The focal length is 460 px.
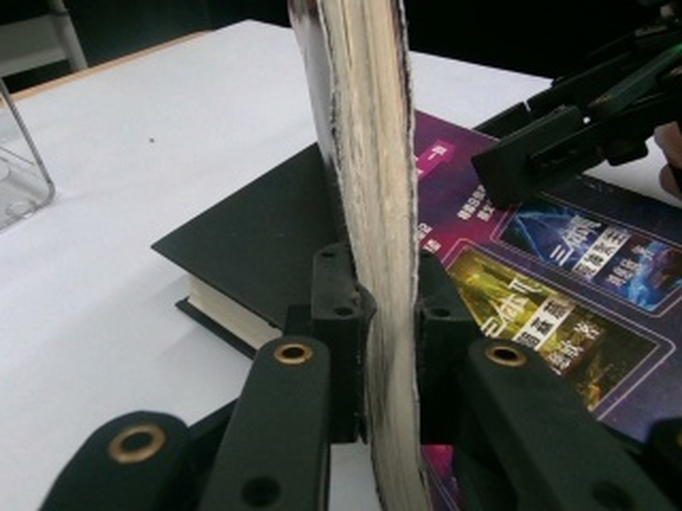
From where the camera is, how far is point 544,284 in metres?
0.155

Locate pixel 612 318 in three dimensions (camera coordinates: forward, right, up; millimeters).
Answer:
(144, 84, -19)

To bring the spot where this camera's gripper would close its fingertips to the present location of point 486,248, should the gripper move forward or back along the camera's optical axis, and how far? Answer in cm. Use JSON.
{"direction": "forward", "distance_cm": 5.6}

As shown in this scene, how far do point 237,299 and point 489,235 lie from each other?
95mm

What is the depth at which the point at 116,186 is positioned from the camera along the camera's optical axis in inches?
10.87

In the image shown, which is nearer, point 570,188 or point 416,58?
point 570,188

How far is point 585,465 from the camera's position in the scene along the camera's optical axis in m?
0.051

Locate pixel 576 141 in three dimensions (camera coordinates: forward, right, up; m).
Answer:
(0.165, 0.083, 0.040)

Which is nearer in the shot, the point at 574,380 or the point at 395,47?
the point at 395,47

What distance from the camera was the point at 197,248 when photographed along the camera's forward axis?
0.579 ft

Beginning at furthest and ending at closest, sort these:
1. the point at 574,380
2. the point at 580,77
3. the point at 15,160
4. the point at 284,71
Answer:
the point at 284,71
the point at 15,160
the point at 580,77
the point at 574,380

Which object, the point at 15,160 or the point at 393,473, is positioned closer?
the point at 393,473

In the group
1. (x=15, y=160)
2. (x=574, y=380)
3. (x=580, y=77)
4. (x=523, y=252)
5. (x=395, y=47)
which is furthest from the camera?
(x=15, y=160)

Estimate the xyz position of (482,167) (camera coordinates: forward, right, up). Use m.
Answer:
(0.176, 0.053, 0.033)

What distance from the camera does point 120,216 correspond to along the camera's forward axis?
255mm

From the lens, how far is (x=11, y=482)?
5.80 inches

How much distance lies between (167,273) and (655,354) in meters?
0.195

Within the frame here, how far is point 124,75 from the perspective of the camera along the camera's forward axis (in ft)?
1.347

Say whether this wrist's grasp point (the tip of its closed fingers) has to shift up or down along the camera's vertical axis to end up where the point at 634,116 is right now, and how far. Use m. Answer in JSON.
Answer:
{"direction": "up", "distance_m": 0.054}

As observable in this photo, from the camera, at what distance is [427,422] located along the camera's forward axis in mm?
82

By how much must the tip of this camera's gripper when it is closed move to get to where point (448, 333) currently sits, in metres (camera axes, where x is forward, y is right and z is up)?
(-0.037, 0.012, -0.005)

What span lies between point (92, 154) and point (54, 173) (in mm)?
28

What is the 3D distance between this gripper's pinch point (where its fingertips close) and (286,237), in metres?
0.074

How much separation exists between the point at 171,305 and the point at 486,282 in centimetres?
13.5

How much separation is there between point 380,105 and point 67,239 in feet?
0.736

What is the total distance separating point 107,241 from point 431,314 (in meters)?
0.212

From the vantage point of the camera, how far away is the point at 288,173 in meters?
0.216
